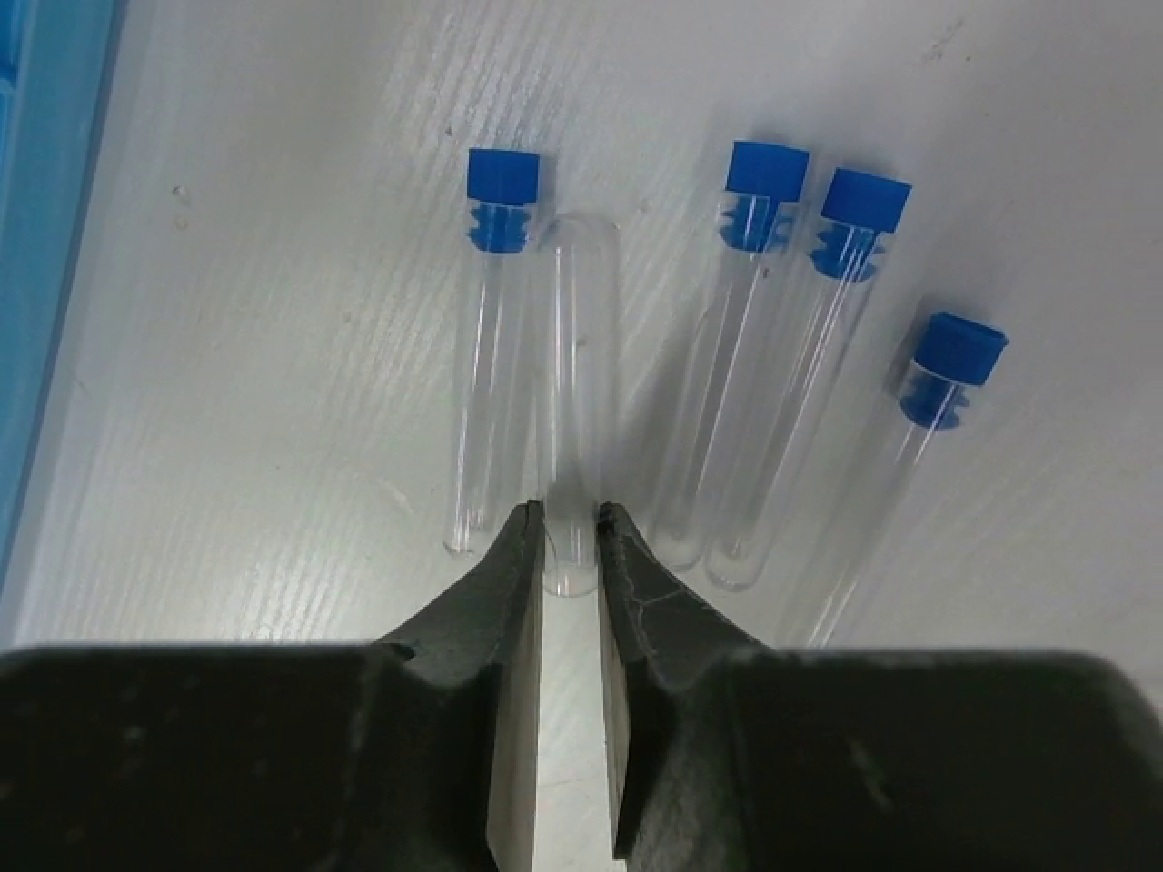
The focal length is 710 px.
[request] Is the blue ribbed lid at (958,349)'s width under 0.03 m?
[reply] yes
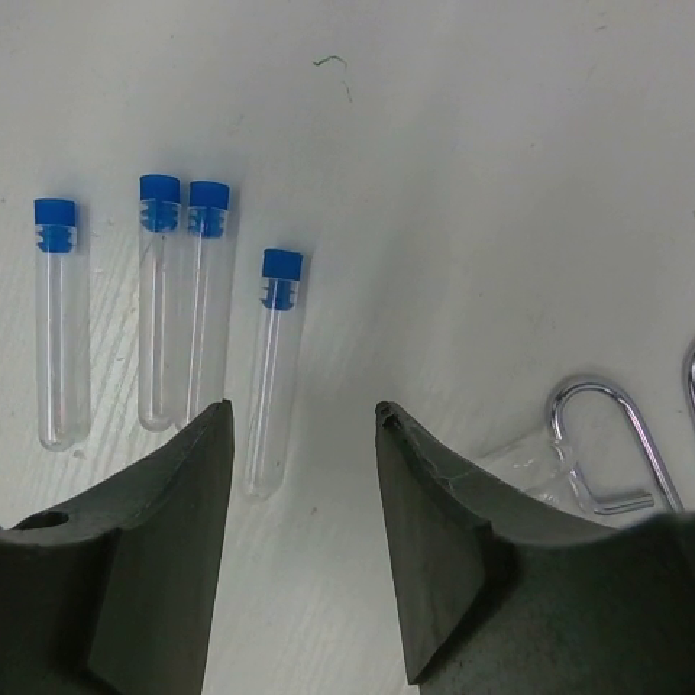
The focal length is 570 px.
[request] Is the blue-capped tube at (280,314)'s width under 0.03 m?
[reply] yes
